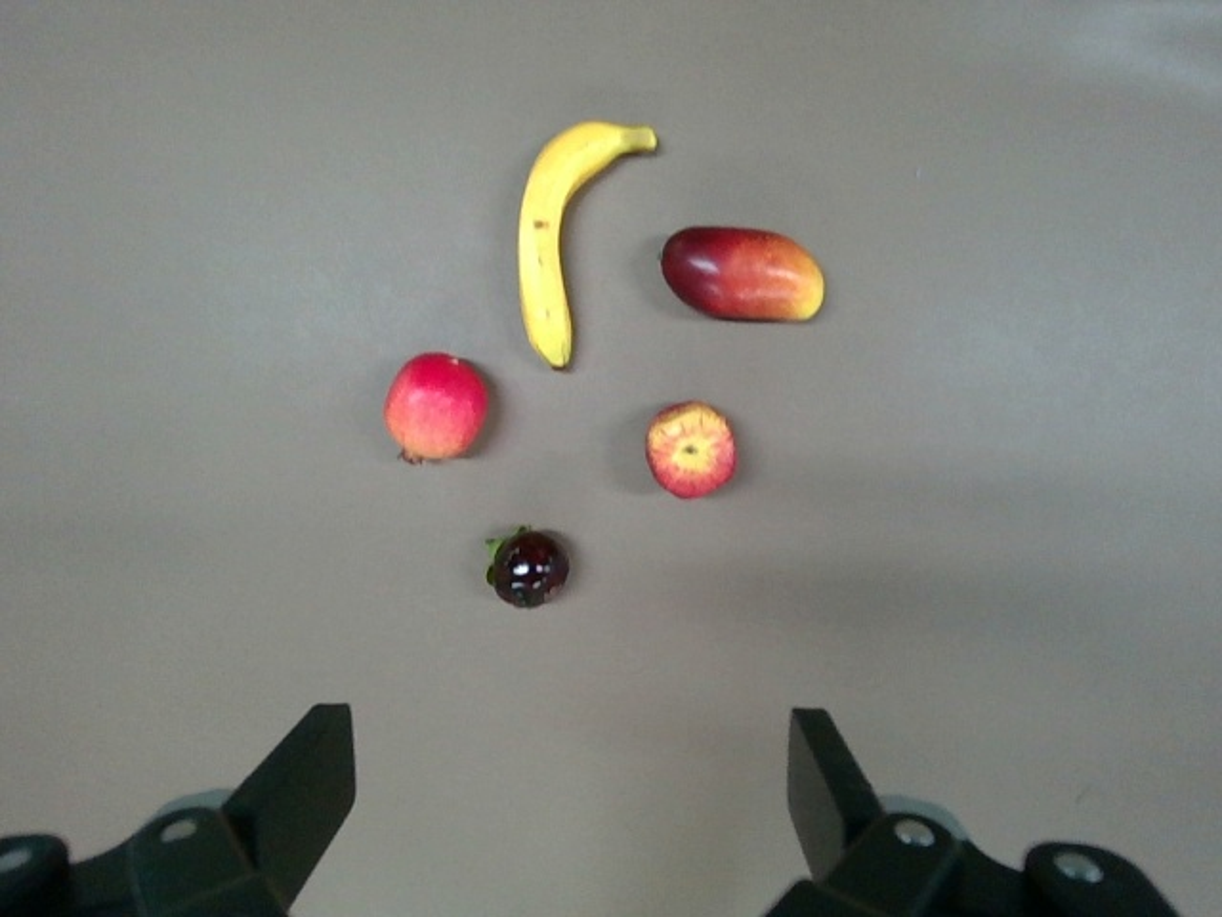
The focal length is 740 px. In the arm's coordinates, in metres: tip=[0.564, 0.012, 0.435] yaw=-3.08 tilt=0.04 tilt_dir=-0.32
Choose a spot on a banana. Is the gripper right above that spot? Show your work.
Banana: at (545, 232)
Where the gripper would land: (624, 503)
Error right in the picture ≈ -0.053 m
Error up in the picture ≈ 0.207 m
Picture right, in the arm's axes = (cos(yaw), sin(yaw)) = (cos(-3.08), sin(-3.08)) = (-0.998, -0.062)
Picture up, in the arm's axes = (-sin(yaw), cos(yaw)) = (0.062, -0.998)
Move = error right × picture right + error up × picture up = -0.053 × (-0.998, -0.062) + 0.207 × (0.062, -0.998) = (0.066, -0.203) m
New position = tip + move = (0.564, 0.012) + (0.066, -0.203) = (0.630, -0.191) m
Distance to move = √(0.066² + (-0.203)²) = 0.213 m
Lined up (within 0.02 m)? 0.213 ≥ 0.02, so no
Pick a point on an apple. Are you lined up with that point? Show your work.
Apple: at (692, 447)
Where the gripper would land: (624, 503)
Error right in the picture ≈ 0.051 m
Error up in the picture ≈ 0.047 m
Picture right, in the arm's axes = (cos(yaw), sin(yaw)) = (cos(-3.08), sin(-3.08)) = (-0.998, -0.062)
Picture up, in the arm's axes = (-sin(yaw), cos(yaw)) = (0.062, -0.998)
Move = error right × picture right + error up × picture up = 0.051 × (-0.998, -0.062) + 0.047 × (0.062, -0.998) = (-0.048, -0.050) m
New position = tip + move = (0.564, 0.012) + (-0.048, -0.050) = (0.516, -0.038) m
Distance to move = √((-0.048)² + (-0.050)²) = 0.069 m
Lined up (within 0.02 m)? 0.069 ≥ 0.02, so no
